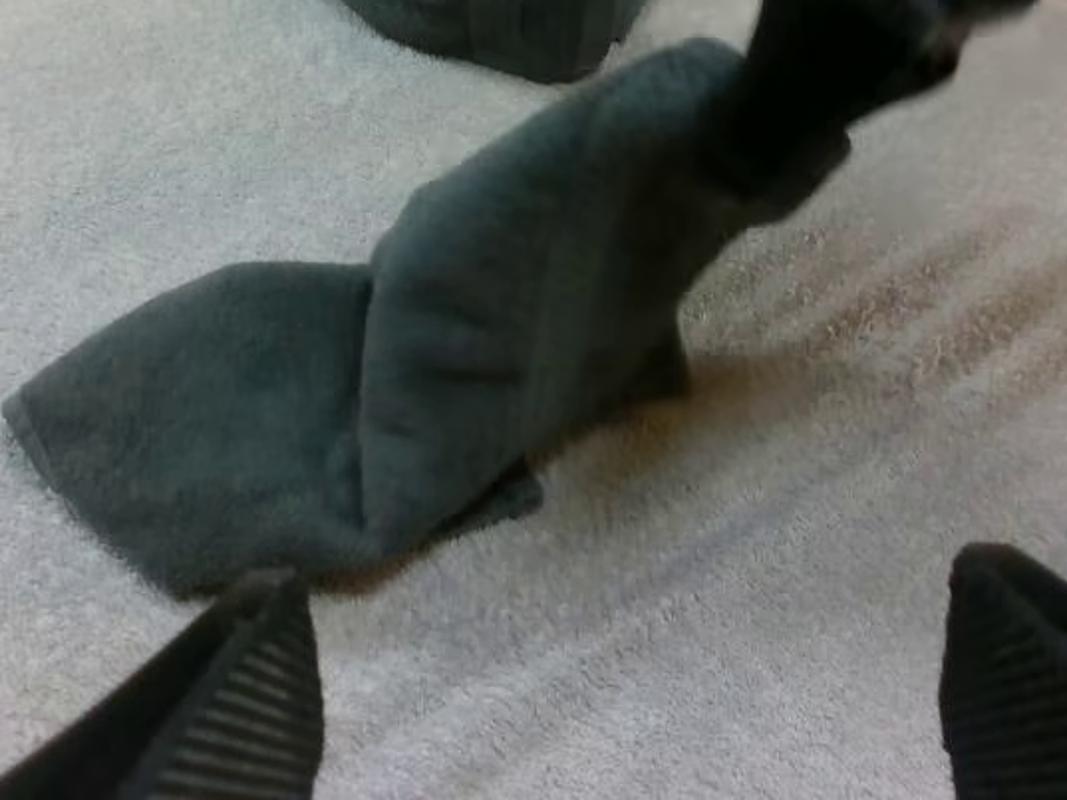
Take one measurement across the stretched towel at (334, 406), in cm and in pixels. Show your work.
Actual size ≈ 24.2 cm
Endpoints: (94, 525), (750, 202)
Apparent size = √((750 − 94)² + (525 − 202)²) = 731 px
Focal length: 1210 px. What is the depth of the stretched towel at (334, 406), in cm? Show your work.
Distance = focal length × actual size ÷ apparent size = 1210 × 24.2 ÷ 731 = 40.1 cm
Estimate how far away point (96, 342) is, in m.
0.42
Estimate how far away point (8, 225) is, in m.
0.50
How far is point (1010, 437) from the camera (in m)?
0.48
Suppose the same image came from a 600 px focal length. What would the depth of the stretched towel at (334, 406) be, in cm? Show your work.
Distance = focal length × actual size ÷ apparent size = 600 × 24.2 ÷ 731 = 19.9 cm
